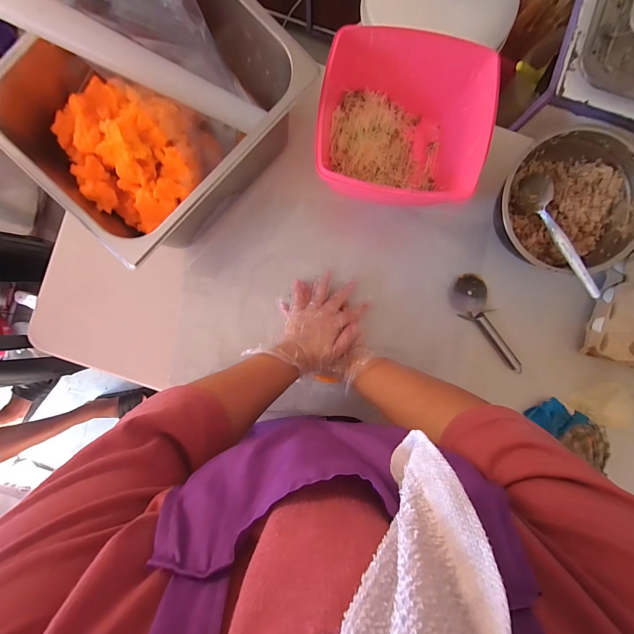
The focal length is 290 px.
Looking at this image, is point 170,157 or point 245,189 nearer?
point 170,157

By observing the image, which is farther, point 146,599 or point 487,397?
point 487,397

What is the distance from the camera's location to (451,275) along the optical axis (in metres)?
0.488

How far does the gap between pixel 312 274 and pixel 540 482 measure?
1.280 ft

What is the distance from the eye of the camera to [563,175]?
1.454 feet

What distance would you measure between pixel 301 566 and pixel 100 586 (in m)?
0.089

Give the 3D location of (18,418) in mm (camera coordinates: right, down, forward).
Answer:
(-1191, 404, 1174)

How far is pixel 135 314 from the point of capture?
48.6 centimetres

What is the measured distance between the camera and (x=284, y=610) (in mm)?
113

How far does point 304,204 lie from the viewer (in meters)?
0.485

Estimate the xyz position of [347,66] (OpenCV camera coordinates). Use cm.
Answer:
(4.3, -34.7, 40.8)

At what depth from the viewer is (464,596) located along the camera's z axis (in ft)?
0.333

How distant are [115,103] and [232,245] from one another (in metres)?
0.220

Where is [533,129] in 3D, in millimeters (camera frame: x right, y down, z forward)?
(350, -303, 475)

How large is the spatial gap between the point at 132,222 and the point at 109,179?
5.6cm

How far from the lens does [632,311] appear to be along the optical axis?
412 mm

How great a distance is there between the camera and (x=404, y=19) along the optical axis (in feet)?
1.711

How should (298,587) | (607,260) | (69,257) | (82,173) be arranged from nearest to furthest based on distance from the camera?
(298,587) → (82,173) → (607,260) → (69,257)

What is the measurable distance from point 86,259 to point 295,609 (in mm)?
550

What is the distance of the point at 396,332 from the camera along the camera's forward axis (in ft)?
1.673

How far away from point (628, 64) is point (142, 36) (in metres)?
0.640

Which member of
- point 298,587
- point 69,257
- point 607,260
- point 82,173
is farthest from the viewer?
point 69,257

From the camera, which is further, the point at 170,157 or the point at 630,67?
the point at 630,67
